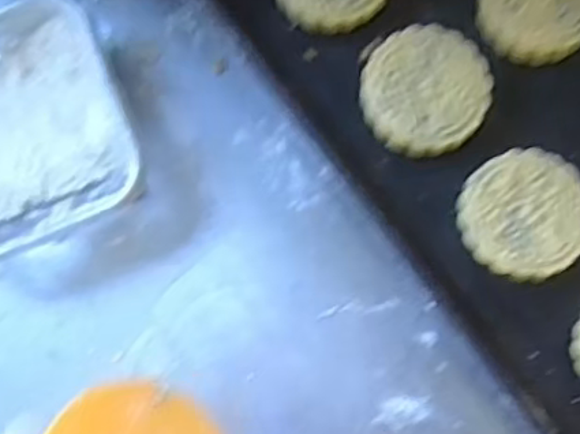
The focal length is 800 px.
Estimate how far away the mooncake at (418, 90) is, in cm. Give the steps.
Opposite edges: (359, 88), (493, 88)
True size ≈ 7.8 cm
Size in the image = 493 - 359 = 134 px
Depth = focal length × true size / size in the image = 800 × 7.8 / 134 = 46.6 cm
